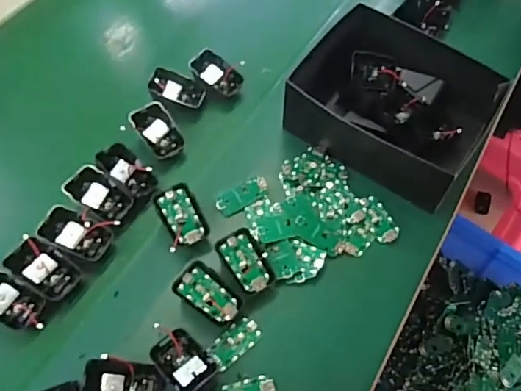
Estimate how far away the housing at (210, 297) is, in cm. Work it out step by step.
Endpoints: (181, 272), (238, 319)
Real size: about 7.7 cm
Size in the image = sqrt((238 - 181)^2 + (319 - 272)^2) = 74 px
Focal length: about 490 px
Distance from the camera = focal length * real size / size in the image = 490 * 7.7 / 74 = 51.0 cm
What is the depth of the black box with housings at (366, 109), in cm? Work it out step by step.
Endpoints: (301, 61), (473, 156)
Real size: about 26.2 cm
Size in the image = sqrt((473 - 301)^2 + (156 - 61)^2) = 196 px
Distance from the camera = focal length * real size / size in the image = 490 * 26.2 / 196 = 65.5 cm
